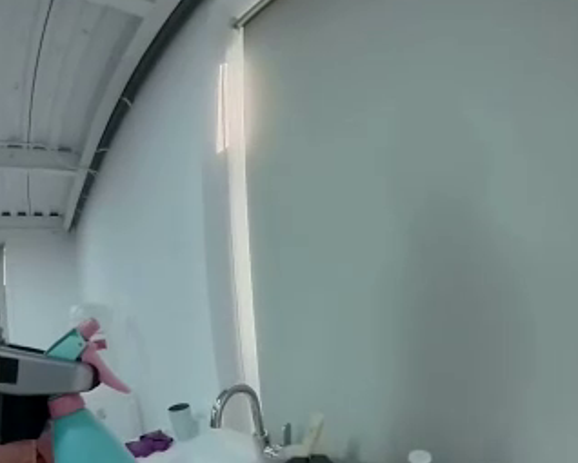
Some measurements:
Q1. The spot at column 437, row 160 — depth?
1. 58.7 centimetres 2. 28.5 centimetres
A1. 1.

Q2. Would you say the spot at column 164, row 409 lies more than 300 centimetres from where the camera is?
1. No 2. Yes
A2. 1.

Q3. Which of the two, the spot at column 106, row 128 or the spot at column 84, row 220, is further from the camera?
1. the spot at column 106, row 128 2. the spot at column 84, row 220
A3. 2.

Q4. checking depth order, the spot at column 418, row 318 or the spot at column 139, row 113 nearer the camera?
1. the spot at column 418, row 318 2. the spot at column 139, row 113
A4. 1.

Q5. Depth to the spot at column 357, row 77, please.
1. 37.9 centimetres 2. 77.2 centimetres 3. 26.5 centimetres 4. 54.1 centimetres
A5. 2.

